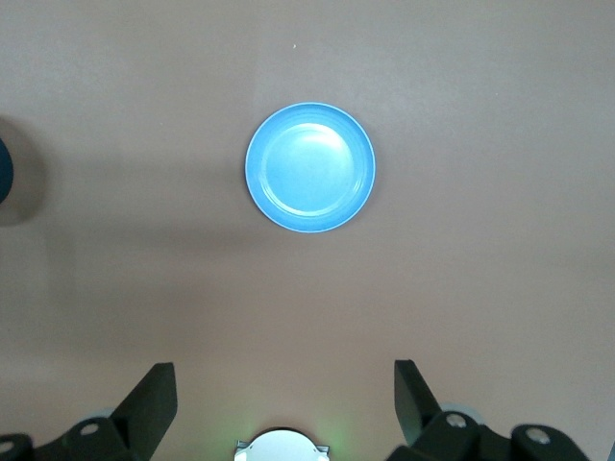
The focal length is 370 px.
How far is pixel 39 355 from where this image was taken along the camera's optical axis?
25.97 inches

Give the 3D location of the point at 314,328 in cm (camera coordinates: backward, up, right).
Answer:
(-65.9, -17.2, 0.9)

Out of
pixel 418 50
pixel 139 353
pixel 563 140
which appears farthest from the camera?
pixel 139 353

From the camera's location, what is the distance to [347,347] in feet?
2.201

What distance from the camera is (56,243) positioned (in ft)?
1.996

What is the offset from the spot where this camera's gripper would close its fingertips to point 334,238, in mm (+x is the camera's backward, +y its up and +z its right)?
(-452, 49, 52)

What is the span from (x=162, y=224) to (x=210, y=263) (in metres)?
0.100

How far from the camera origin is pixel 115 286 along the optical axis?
2.068ft

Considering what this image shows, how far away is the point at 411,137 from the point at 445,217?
0.468 feet

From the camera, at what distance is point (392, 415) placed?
713mm

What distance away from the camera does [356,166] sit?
1.891ft

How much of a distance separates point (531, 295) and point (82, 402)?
0.845m

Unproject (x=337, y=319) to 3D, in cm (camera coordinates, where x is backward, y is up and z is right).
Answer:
(-65.5, -15.4, 4.9)

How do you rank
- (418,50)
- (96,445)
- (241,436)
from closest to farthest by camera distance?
(96,445)
(418,50)
(241,436)

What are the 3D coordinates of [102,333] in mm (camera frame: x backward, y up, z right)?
(-651, -180, -366)

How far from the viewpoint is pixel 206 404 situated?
2.285 feet

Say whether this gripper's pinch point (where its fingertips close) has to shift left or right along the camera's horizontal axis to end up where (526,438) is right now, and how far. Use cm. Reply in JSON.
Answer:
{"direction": "right", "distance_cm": 6.6}

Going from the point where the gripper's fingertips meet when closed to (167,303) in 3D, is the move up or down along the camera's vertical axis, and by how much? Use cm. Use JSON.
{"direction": "down", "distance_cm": 6.3}

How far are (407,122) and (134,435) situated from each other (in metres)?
0.549

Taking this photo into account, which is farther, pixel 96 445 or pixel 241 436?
pixel 241 436

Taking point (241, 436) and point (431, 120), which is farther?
point (241, 436)

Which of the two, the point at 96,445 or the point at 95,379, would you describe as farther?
the point at 95,379

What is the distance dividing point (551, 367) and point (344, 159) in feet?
1.821

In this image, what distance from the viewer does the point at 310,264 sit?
24.70 inches

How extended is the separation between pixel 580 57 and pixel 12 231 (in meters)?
0.927

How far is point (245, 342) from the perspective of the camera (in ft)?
2.177

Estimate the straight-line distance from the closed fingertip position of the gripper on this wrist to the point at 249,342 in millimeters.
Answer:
528
